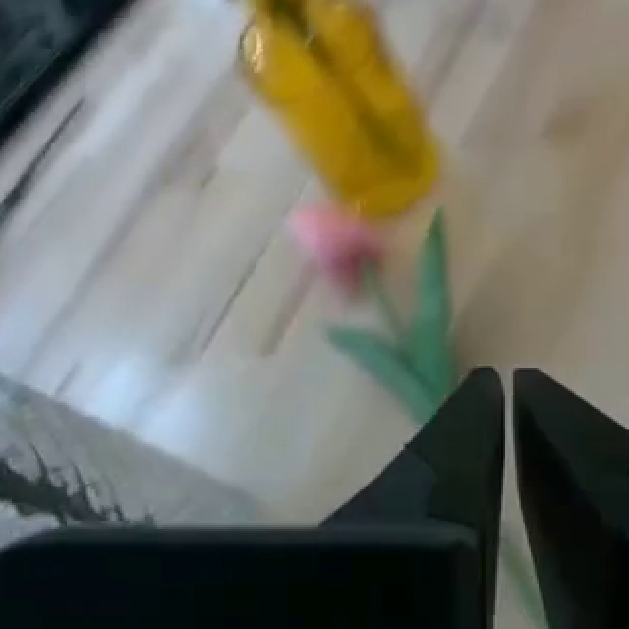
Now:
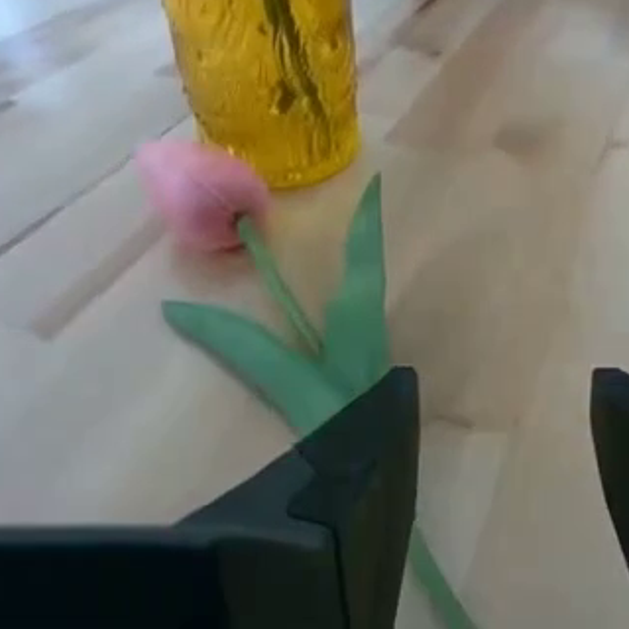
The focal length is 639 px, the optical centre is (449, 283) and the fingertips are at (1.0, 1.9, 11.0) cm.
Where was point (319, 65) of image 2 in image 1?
[390, 117]
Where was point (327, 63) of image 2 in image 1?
[395, 114]
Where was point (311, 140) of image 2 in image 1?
[399, 174]
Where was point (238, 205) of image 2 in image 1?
[354, 251]
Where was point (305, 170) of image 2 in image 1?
[401, 193]
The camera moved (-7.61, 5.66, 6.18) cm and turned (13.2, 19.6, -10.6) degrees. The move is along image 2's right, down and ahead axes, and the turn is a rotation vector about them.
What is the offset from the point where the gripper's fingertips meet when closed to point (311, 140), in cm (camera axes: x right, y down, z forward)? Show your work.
Match in image 1: (399, 174)
Lens distortion: small
Without the rotation = (399, 174) rotated by (-13.2, -19.6, 10.6) degrees = (176, 291)
Disparity in y = 291 − 140 = 151 px
Pixels from centre = 291 − 283 = 8 px
Depth = (focal length × move down − pixels from centre × move ahead) ÷ disparity = (639 × 5.66 − 8 × 6.18) ÷ 151 = (3616.74 − 49.44) ÷ 151 = 3567.3 ÷ 151 = 23.6 cm
Right of the camera = (x − centre x) × depth ÷ focal length = (311 − 449) × 23.6 ÷ 639 = -5.1 cm
Down from the camera = (y − centre y) × depth ÷ focal length = (140 − 283) × 23.6 ÷ 639 = -5.3 cm
From the fingertips = (right, down, depth) − fingertips = (-5.1, -5.3, 23.6) − (1.0, 1.9, 11.0) = (-6.1, -7.2, 12.6) cm
Would closing now pinch that exact spot? no
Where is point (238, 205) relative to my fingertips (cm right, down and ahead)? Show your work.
Match in image 1: (354, 251)
Lens distortion: small
Without the rotation = (354, 251) rotated by (-13.2, -19.6, 10.6) degrees = (100, 363)
Disparity in y = 363 − 205 = 158 px
Pixels from centre = 363 − 283 = 80 px
Depth = (focal length × move down − pixels from centre × move ahead) ÷ disparity = (639 × 5.66 − 80 × 6.18) ÷ 158 = (3616.74 − 494.4) ÷ 158 = 3122.34 ÷ 158 = 19.8 cm
Right of the camera = (x − centre x) × depth ÷ focal length = (238 − 449) × 19.8 ÷ 639 = -6.5 cm
Down from the camera = (y − centre y) × depth ÷ focal length = (205 − 283) × 19.8 ÷ 639 = -2.4 cm
From the fingertips = (right, down, depth) − fingertips = (-6.5, -2.4, 19.8) − (1.0, 1.9, 11.0) = (-7.5, -4.3, 8.8) cm
Would closing now pinch that exact spot? no
